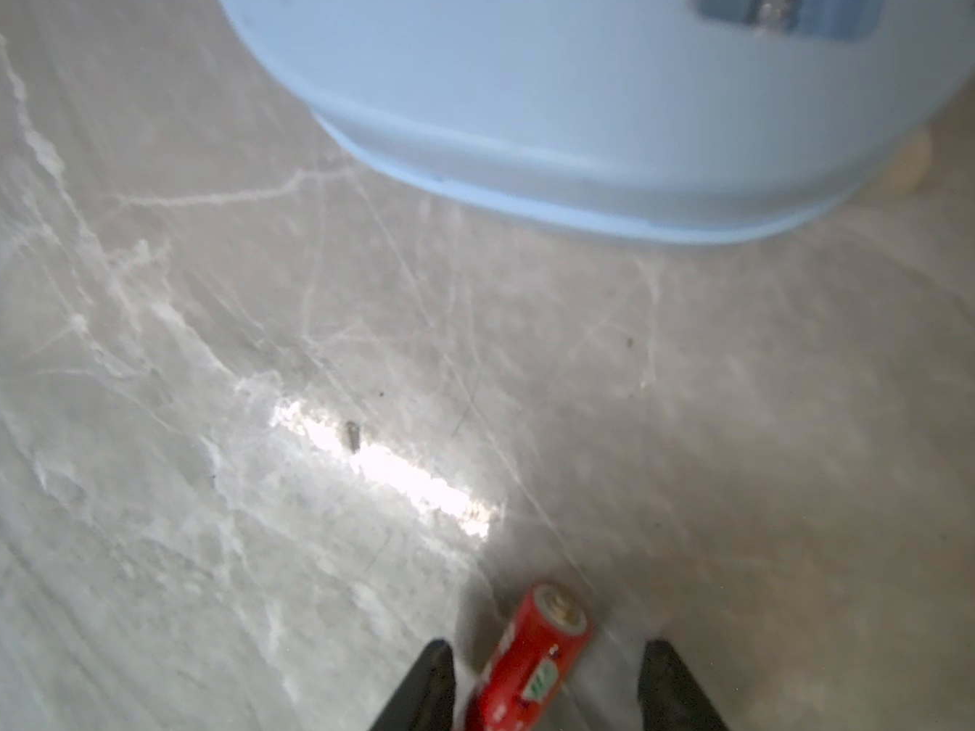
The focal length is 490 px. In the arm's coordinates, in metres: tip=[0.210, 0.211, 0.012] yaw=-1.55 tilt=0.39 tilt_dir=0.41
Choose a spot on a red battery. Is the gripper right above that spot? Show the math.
Red battery: pixel (529, 702)
Going straight down, the gripper lands at: (546, 669)
Error right in the picture: about -0.003 m
Error up in the picture: about -0.004 m
Picture right, in the arm's axes = (cos(yaw), sin(yaw)) = (cos(-1.55), sin(-1.55)) = (0.021, -1.000)
Picture up, in the arm's axes = (-sin(yaw), cos(yaw)) = (1.000, 0.021)
Move = error right * picture right + error up * picture up = -0.003 * (0.021, -1.000) + (-0.004) * (1.000, 0.021) = (-0.004, 0.003) m
Target = tip + move = (0.210, 0.211) + (-0.004, 0.003) = (0.206, 0.214) m
Distance to move = sqrt((-0.004)^2 + 0.003^2) = 0.005 m
Lined up (within 0.02 m)? 0.005 < 0.02, so yes
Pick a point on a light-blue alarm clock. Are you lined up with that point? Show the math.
Light-blue alarm clock: pixel (603, 91)
Going straight down, the gripper lands at: (546, 669)
Error right in the picture: about 0.011 m
Error up in the picture: about 0.083 m
Picture right, in the arm's axes = (cos(yaw), sin(yaw)) = (cos(-1.55), sin(-1.55)) = (0.021, -1.000)
Picture up, in the arm's axes = (-sin(yaw), cos(yaw)) = (1.000, 0.021)
Move = error right * picture right + error up * picture up = 0.011 * (0.021, -1.000) + 0.083 * (1.000, 0.021) = (0.083, -0.009) m
Target = tip + move = (0.210, 0.211) + (0.083, -0.009) = (0.293, 0.202) m
Distance to move = sqrt(0.083^2 + (-0.009)^2) = 0.083 m
Lined up (within 0.02 m)? 0.083 >= 0.02, so no
